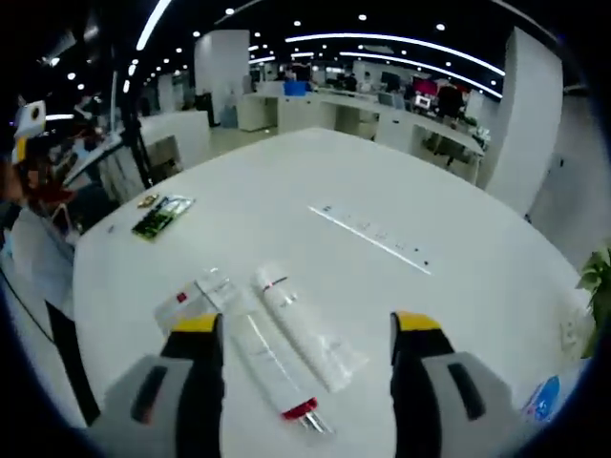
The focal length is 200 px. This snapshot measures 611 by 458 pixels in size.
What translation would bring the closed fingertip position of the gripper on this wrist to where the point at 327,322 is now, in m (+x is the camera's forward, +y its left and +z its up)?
(0.107, -0.016, -0.068)

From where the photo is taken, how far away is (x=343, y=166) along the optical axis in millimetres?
583

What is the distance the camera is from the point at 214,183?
489mm

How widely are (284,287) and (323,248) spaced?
0.110 m

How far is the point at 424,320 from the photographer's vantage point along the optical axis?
3.31 inches

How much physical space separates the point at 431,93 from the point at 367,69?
85.54 inches

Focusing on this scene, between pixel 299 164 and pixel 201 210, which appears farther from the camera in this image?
pixel 299 164

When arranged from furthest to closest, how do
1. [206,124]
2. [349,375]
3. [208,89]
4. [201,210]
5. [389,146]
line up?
[208,89]
[389,146]
[206,124]
[201,210]
[349,375]

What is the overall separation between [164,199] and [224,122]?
4063 mm

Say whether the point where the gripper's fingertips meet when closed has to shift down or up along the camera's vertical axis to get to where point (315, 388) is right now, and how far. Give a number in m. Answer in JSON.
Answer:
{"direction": "down", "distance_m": 0.126}

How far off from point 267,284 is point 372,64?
6.291 meters

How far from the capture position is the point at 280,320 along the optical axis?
22.9 cm

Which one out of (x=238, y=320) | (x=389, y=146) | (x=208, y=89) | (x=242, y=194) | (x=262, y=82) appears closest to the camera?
(x=238, y=320)

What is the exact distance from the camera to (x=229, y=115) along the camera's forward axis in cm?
344.5

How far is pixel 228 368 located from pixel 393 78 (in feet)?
19.636

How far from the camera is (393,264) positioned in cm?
30.7

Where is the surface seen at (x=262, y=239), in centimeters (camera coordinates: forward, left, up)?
(34.3, 7.8, -2.1)

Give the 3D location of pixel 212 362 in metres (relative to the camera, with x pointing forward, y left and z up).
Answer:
(0.060, 0.038, -0.054)

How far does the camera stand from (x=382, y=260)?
31.4 centimetres

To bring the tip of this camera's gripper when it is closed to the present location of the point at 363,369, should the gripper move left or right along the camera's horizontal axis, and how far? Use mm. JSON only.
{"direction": "right", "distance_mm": 56}

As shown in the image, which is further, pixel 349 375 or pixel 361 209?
pixel 361 209

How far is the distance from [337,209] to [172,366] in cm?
39.4

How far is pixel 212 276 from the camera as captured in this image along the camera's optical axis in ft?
0.898

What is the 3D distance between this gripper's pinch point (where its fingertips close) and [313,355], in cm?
12.2

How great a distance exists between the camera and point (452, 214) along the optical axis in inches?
16.85

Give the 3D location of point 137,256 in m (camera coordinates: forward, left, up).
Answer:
(0.289, 0.335, -0.058)

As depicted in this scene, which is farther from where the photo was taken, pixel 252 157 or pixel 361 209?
pixel 252 157
